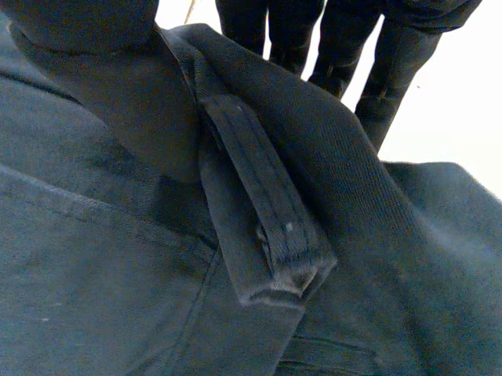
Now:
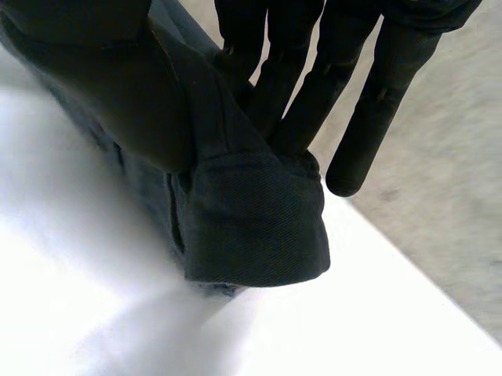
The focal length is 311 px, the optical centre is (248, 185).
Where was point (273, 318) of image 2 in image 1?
out of view
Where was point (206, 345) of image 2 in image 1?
out of view
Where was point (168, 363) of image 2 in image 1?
out of view
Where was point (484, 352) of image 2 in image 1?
out of view
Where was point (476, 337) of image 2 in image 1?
out of view
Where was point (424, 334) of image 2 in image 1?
out of view
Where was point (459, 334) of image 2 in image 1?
out of view
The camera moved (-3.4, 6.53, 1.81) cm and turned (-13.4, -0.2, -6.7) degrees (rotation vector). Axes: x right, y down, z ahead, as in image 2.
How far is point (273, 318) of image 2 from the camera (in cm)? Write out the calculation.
In image 1: out of view, so can't triangulate
Depth by eye ≈ 30.6 cm
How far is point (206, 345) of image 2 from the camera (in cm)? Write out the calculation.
In image 1: out of view, so can't triangulate
Depth by eye ≈ 24.9 cm
